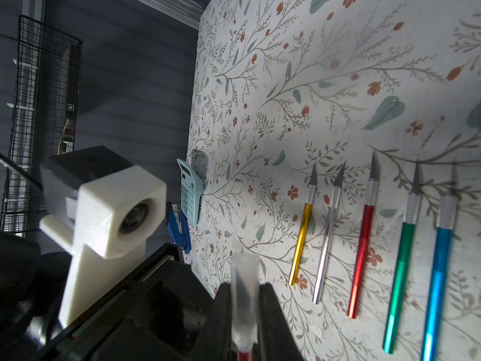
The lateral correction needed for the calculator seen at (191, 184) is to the left.
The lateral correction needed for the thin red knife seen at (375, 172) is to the right.
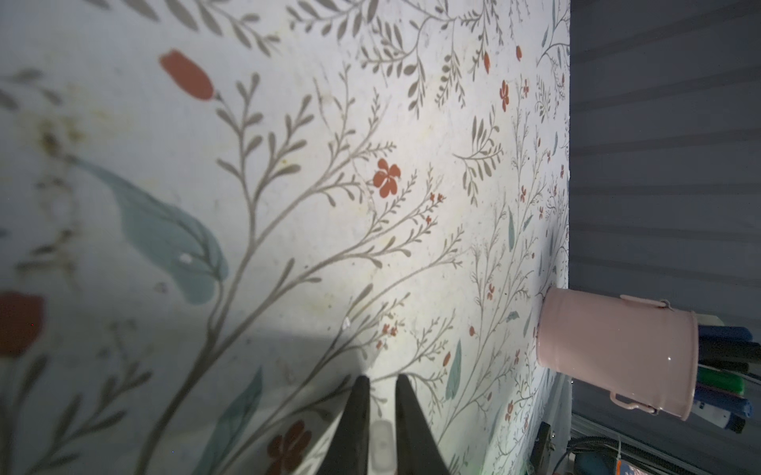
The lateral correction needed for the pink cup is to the right.
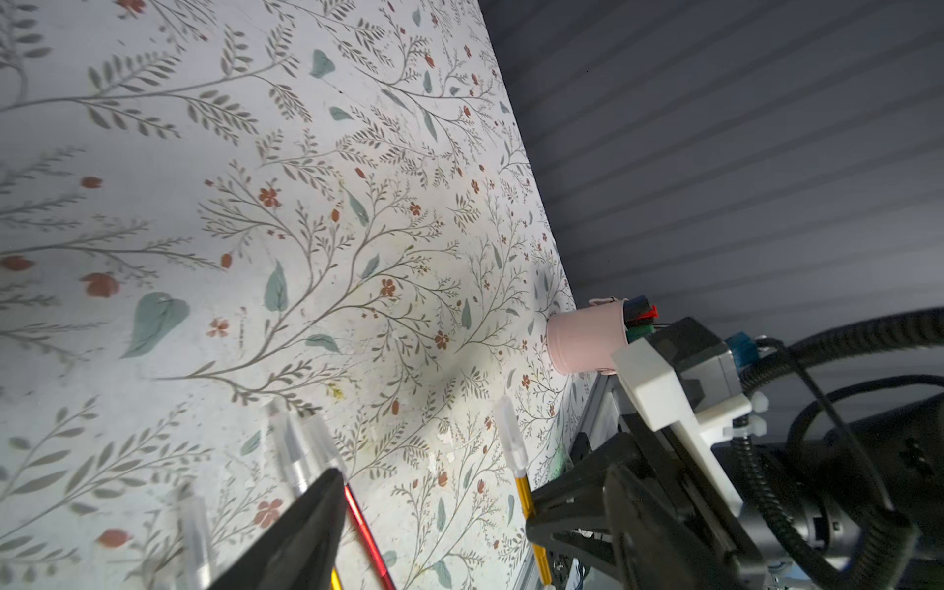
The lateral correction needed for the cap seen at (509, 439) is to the right.
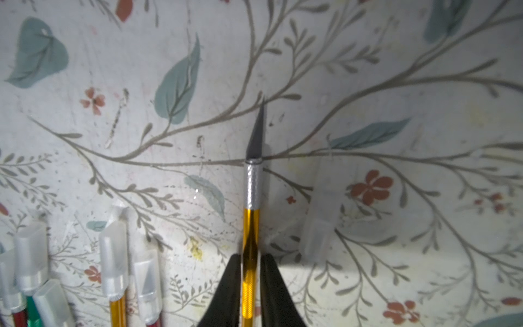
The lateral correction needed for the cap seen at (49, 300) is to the left.
